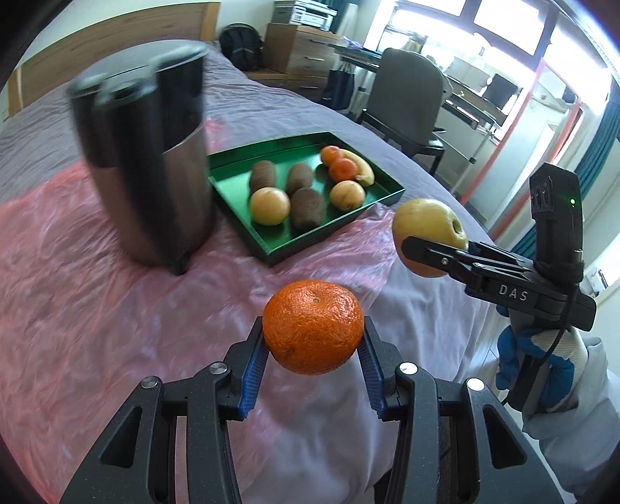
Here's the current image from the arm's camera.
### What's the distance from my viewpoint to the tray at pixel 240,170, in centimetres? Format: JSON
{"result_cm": 36.6}

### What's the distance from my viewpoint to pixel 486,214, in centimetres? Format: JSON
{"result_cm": 200.5}

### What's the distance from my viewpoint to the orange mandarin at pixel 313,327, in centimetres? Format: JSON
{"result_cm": 8.9}

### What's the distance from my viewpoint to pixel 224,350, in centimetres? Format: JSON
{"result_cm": 20.0}

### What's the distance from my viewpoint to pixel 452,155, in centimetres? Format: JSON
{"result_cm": 135.0}

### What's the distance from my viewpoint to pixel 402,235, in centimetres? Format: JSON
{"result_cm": 17.9}

